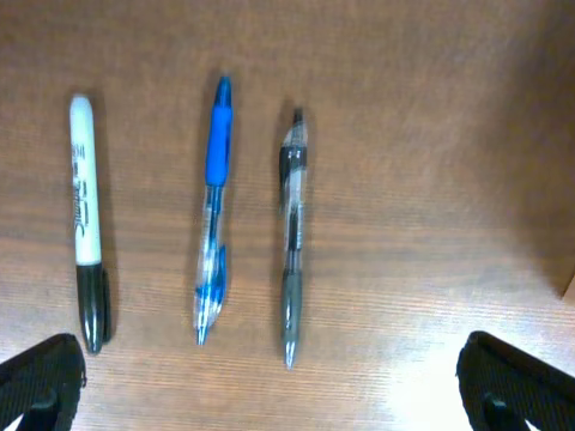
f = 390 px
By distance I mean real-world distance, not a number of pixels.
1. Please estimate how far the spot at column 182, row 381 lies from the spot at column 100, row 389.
47 mm
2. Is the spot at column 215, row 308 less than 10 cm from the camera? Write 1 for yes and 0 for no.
0
